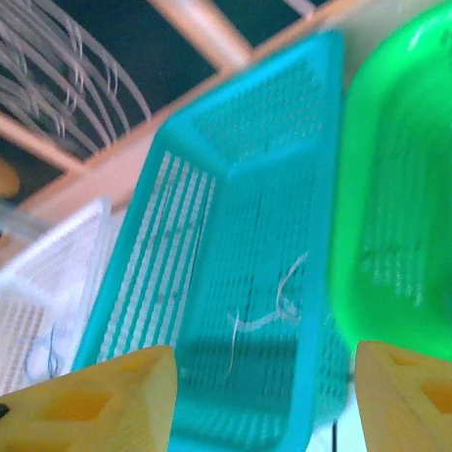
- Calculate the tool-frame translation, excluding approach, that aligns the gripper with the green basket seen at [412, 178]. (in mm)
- Shift 116 mm to the right and 29 mm down.
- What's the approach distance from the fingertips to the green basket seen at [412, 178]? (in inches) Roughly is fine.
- Estimated 8 in.
